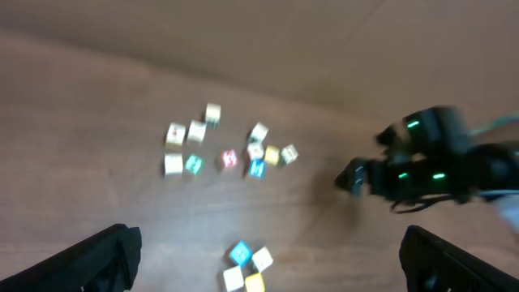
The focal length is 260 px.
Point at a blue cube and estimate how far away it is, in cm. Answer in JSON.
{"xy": [240, 255], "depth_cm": 45.3}
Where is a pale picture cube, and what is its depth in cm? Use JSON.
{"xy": [233, 276], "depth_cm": 43.5}
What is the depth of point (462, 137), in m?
0.363
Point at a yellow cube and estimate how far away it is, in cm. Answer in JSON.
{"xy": [251, 280], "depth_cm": 44.3}
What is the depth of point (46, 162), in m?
0.426
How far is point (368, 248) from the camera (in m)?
0.598
